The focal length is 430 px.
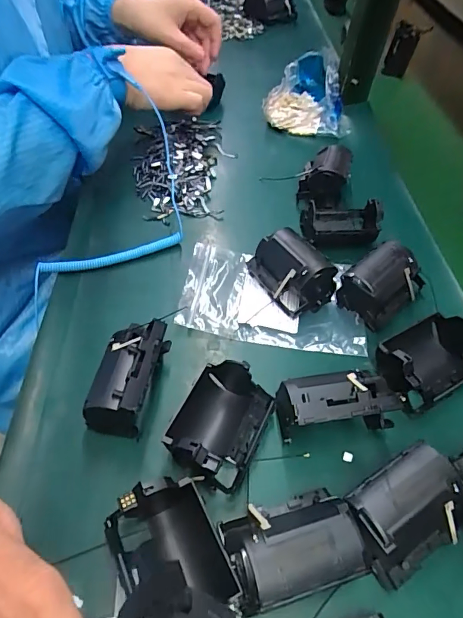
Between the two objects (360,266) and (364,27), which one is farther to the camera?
(364,27)

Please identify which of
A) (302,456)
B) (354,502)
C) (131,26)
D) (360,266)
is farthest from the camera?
(131,26)

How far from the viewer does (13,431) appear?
10.91 inches

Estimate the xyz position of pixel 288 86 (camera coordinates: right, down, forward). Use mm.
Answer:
(80, -312, 595)

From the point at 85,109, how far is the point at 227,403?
0.301 meters

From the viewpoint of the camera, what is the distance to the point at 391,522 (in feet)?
0.739

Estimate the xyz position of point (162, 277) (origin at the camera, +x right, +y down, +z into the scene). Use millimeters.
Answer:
(-64, -29, 394)

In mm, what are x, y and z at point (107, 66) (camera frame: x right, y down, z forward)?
(-122, -238, 417)

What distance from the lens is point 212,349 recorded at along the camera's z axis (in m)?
0.334

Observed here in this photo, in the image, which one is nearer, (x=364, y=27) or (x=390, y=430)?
(x=390, y=430)

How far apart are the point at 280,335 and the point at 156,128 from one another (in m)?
0.335

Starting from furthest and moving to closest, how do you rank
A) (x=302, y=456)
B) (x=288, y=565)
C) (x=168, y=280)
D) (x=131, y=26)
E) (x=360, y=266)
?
1. (x=131, y=26)
2. (x=168, y=280)
3. (x=360, y=266)
4. (x=302, y=456)
5. (x=288, y=565)

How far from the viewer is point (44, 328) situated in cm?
33.8

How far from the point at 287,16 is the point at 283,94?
0.385 m

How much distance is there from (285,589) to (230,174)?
42.5 centimetres

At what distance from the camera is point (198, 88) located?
0.472 m

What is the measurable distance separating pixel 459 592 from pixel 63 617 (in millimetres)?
222

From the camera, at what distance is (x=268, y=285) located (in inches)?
14.36

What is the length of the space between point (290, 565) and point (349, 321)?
20.6 centimetres

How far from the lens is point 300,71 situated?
58.4 centimetres

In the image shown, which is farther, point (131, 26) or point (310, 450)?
point (131, 26)

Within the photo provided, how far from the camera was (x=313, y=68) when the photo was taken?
1.912ft

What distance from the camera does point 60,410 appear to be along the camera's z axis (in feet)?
0.978
